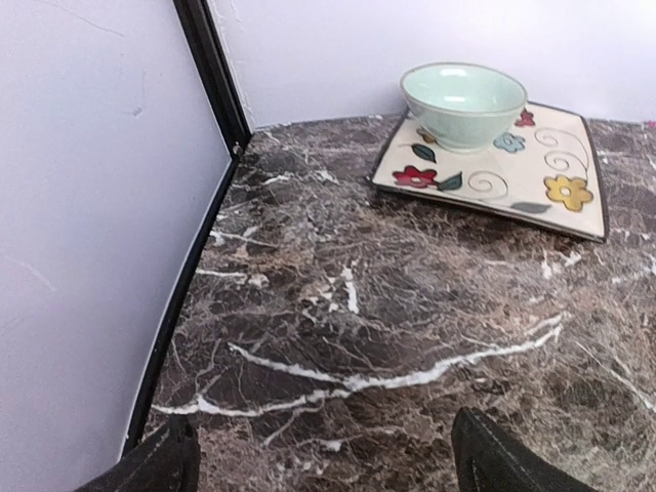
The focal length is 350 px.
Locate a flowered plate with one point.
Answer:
[554,179]

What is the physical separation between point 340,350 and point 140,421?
0.154 m

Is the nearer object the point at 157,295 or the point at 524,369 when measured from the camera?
the point at 524,369

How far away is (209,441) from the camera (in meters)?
0.188

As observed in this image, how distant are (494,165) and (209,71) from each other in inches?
13.55

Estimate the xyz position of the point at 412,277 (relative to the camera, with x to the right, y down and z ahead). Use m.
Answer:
(0.066, 0.021, 0.243)

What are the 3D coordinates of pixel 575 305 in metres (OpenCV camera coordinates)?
(0.180, 0.041, 0.199)

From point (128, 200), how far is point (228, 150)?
0.660 feet

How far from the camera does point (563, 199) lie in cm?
25.0

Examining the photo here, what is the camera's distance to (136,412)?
21.9 centimetres

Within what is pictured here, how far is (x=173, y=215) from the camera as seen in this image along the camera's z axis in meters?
0.326

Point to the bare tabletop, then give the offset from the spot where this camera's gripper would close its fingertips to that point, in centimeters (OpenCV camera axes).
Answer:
(338,338), offset (1.0, 0.5, 13.0)

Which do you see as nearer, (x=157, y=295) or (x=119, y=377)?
(x=119, y=377)

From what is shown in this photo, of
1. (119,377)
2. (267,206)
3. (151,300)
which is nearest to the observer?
(119,377)

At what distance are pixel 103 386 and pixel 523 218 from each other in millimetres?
335

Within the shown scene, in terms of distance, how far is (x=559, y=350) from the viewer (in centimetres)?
18.3

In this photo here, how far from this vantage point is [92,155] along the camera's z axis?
0.742ft

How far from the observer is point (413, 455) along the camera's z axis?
0.164 m

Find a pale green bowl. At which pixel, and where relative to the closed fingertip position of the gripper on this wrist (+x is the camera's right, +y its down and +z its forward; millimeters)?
(463,103), offset (144, -199, 222)

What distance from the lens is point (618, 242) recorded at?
222mm
